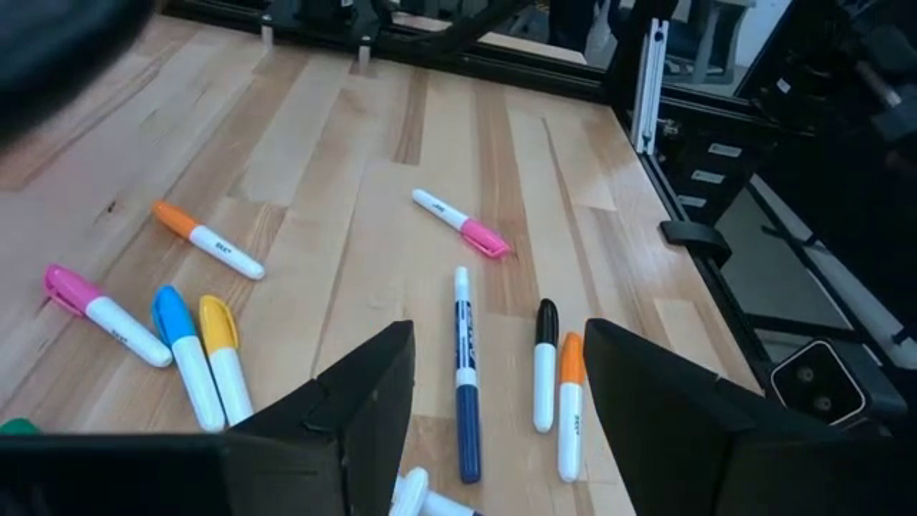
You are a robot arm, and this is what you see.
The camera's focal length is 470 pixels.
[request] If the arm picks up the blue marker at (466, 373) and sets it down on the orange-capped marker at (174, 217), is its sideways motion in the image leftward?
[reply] yes
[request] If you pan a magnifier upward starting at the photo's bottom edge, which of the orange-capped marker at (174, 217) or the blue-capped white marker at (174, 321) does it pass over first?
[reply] the blue-capped white marker
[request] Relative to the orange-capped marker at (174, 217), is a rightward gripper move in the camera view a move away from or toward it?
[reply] away from
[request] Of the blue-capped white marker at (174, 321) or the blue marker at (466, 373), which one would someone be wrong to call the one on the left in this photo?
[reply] the blue marker
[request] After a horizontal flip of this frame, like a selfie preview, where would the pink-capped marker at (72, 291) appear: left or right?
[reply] right
